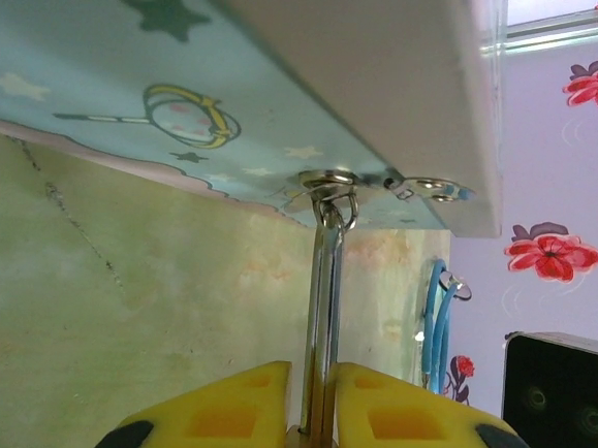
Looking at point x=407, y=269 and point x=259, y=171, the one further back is point x=407, y=269.
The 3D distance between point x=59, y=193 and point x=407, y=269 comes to 0.300m.
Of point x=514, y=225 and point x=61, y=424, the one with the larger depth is point x=514, y=225.
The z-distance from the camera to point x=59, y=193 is 0.078m.
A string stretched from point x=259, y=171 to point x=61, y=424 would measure 0.063m.
